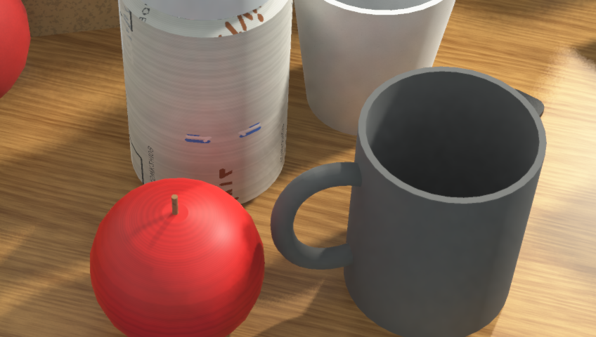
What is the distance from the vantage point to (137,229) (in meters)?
0.540

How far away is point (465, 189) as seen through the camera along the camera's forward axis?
0.618 m

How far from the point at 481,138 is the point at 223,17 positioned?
13.2cm

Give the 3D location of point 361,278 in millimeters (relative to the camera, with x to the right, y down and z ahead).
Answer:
(28, 49, 583)

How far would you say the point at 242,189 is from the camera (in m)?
0.623

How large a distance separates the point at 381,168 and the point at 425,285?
62 millimetres

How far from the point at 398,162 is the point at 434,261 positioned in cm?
7.3

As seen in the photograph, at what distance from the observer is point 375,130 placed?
57.3cm

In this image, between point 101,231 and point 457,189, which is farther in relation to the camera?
point 457,189

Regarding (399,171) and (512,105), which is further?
(399,171)

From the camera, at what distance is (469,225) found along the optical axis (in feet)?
1.733

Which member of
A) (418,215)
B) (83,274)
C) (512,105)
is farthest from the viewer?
(83,274)

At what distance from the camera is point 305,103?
68.5cm

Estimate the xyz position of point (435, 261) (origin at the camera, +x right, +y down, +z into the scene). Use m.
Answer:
(0.057, 0.039, 0.546)

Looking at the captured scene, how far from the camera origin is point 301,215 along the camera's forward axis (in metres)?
0.634

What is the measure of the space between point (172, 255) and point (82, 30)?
22.3 cm

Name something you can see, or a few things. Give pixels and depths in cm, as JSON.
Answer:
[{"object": "mug", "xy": [413, 232], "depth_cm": 53.7}]

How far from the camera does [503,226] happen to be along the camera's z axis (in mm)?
538
